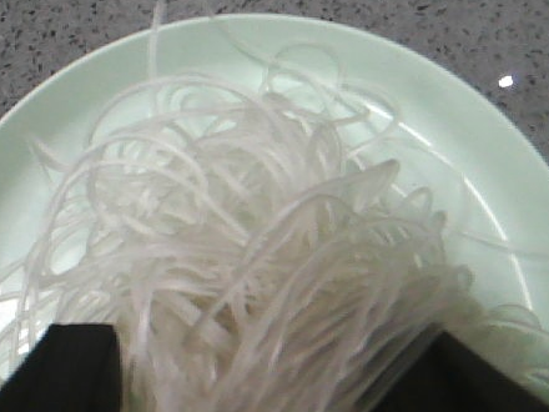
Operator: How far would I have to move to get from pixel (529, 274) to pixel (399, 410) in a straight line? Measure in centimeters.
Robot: approximately 9.6 cm
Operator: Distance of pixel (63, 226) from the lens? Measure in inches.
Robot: approximately 7.0 in
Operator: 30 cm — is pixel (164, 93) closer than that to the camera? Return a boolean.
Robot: true
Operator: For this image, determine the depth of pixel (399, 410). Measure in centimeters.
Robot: approximately 9.9 cm
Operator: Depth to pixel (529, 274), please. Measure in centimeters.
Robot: approximately 17.9 cm
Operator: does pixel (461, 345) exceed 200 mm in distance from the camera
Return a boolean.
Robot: false
